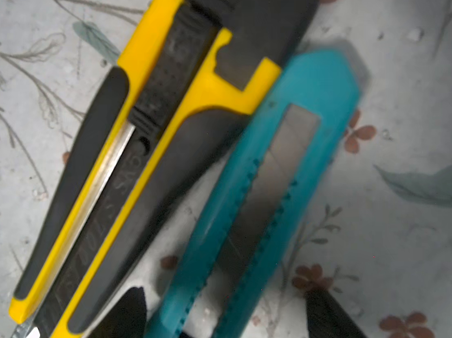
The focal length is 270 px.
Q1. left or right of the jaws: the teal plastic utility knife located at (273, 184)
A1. Right.

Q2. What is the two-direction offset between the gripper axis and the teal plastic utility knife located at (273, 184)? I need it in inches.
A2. 0.6 in to the right and 1.4 in up.

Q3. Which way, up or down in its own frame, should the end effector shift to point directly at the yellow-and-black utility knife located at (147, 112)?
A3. Up.

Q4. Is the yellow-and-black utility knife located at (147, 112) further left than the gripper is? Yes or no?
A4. Yes.

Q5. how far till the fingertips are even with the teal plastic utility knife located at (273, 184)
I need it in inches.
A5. 0.6 in.

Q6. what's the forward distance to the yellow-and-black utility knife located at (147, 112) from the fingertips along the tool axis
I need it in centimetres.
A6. 1.0 cm.

